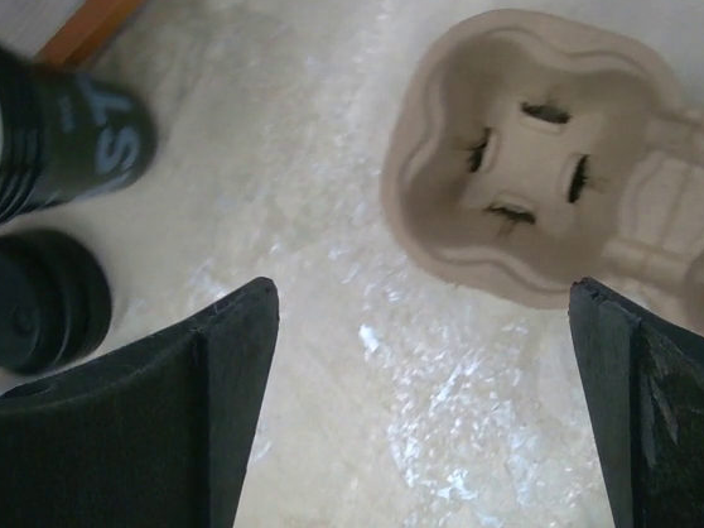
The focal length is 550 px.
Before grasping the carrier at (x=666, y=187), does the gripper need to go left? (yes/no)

no

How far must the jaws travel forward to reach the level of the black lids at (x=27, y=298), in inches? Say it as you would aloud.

three inches

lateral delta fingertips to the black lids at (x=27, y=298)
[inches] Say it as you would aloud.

nine inches left

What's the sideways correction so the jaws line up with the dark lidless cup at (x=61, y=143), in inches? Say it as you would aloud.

six inches left

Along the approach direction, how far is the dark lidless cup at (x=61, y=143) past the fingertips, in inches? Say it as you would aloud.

four inches

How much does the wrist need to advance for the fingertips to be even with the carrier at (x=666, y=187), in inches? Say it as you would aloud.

two inches

